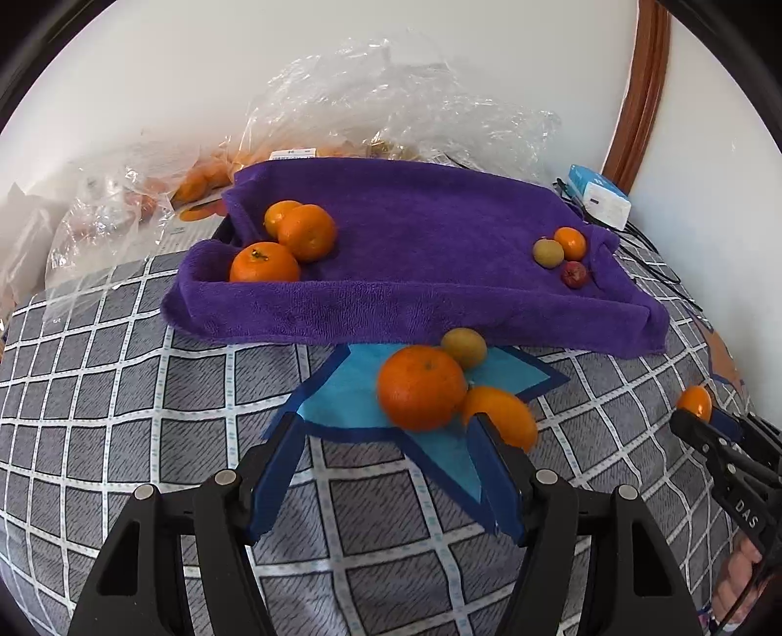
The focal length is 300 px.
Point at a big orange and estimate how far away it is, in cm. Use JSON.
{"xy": [422, 385], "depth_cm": 12.4}
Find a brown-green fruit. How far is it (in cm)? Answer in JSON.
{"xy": [547, 252], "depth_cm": 21.9}
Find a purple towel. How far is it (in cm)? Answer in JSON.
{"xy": [433, 252], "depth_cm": 22.0}
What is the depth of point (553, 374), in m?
0.166
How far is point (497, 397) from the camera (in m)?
0.126
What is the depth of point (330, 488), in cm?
11.4
